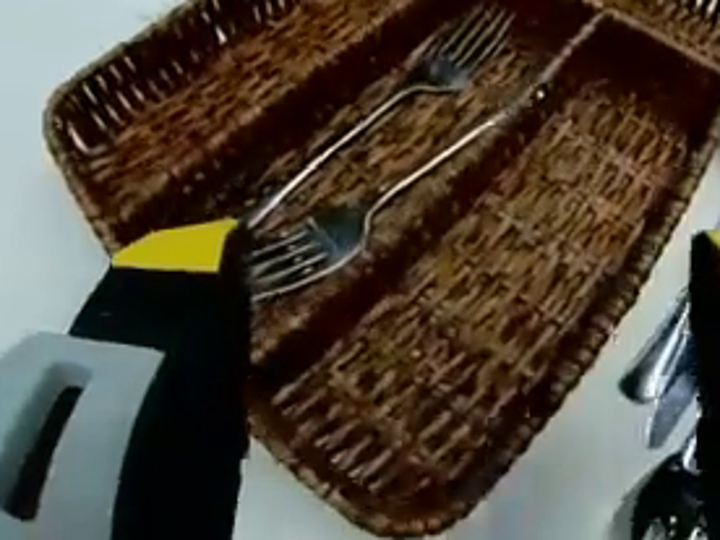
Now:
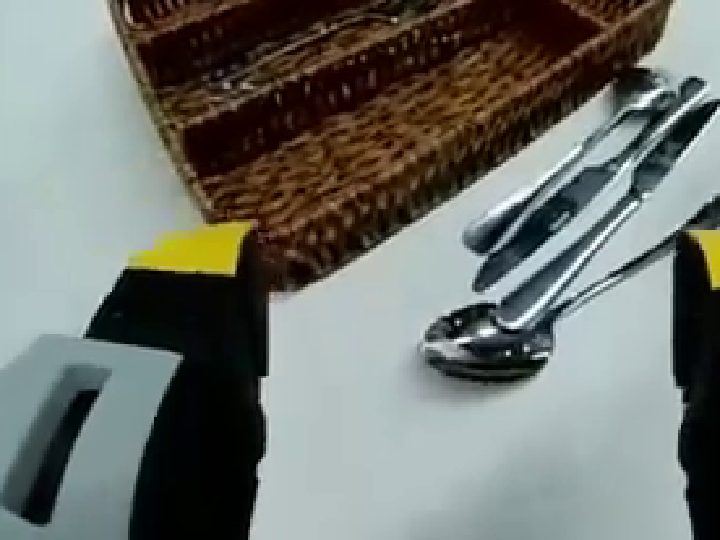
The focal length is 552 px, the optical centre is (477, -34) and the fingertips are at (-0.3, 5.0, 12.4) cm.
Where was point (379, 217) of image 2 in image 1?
[524, 407]
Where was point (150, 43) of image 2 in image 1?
[114, 177]
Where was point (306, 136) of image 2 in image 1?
[388, 302]
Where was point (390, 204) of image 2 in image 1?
[535, 385]
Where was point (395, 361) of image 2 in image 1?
out of view
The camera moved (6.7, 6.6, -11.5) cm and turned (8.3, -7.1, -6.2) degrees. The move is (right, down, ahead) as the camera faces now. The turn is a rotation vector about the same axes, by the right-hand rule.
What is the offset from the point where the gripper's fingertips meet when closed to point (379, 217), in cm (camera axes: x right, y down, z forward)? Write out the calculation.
In image 1: (524, 407)
Lens distortion: too large to triangulate
Depth ≈ 23.4 cm
Right of the camera ≈ -4.5 cm
Down from the camera ≈ 11.6 cm
Offset = (right, down, depth) − fingertips = (-4.5, 11.6, 23.4) − (-0.3, 5.0, 12.4) = (-4.2, 6.6, 11.0) cm
Between the fingers? no
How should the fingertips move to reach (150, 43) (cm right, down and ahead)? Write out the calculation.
In image 1: (114, 177)
Lens distortion: too large to triangulate
Depth ≈ 28.7 cm
Right of the camera ≈ -19.6 cm
Down from the camera ≈ 4.6 cm
Offset = (right, down, depth) − fingertips = (-19.6, 4.6, 28.7) − (-0.3, 5.0, 12.4) = (-19.3, -0.4, 16.3) cm
Between the fingers? no
